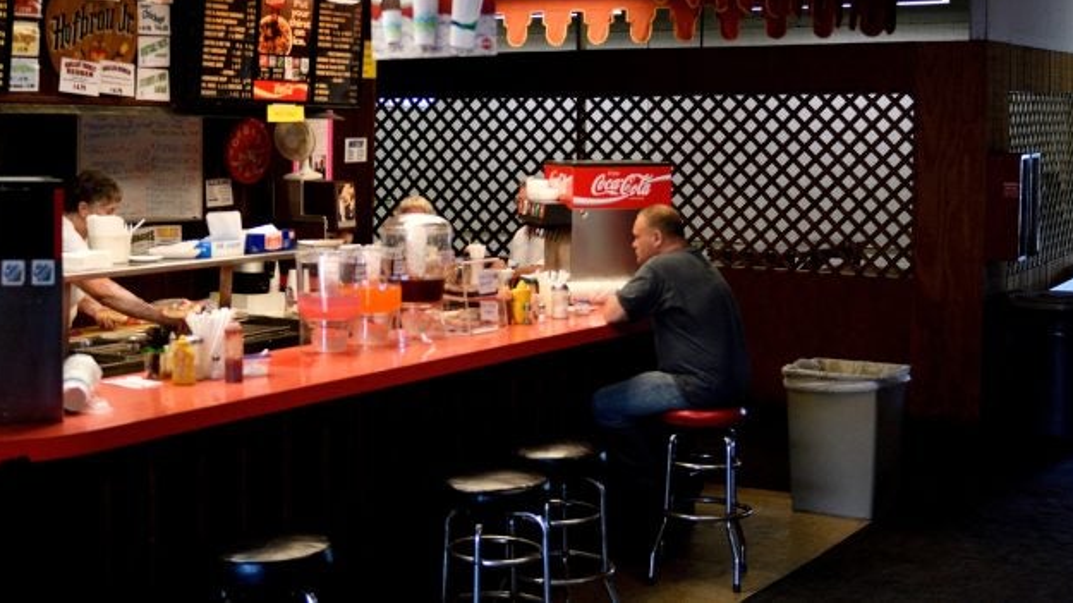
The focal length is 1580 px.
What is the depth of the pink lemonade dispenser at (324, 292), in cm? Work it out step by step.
Endpoints: (327, 246), (327, 352)
True size ~ 38.0 cm
Size in pixels = 352 - 246 = 106 px
Depth = focal length * true size / size in pixels = 1580 * 38.0 / 106 = 566.4 cm
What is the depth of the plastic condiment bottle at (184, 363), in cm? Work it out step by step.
Endpoints: (184, 335), (184, 385)
True size ~ 15.5 cm
Size in pixels = 385 - 335 = 50 px
Depth = focal length * true size / size in pixels = 1580 * 15.5 / 50 = 489.8 cm
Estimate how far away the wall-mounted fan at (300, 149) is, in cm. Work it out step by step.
Endpoints: (303, 120), (303, 178)
True size ~ 33.0 cm
Size in pixels = 178 - 120 = 58 px
Depth = focal length * true size / size in pixels = 1580 * 33.0 / 58 = 899.0 cm
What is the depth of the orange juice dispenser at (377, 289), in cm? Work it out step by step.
Endpoints: (380, 246), (378, 346)
True size ~ 36.3 cm
Size in pixels = sqrt((380 - 378)**2 + (346 - 246)**2) = 100 px
Depth = focal length * true size / size in pixels = 1580 * 36.3 / 100 = 573.5 cm
